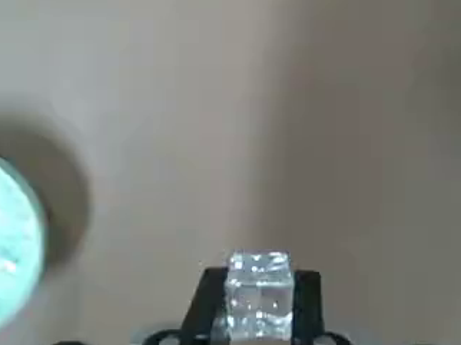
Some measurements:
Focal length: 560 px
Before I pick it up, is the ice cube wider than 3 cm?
No.

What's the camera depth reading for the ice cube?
~13.1 cm.

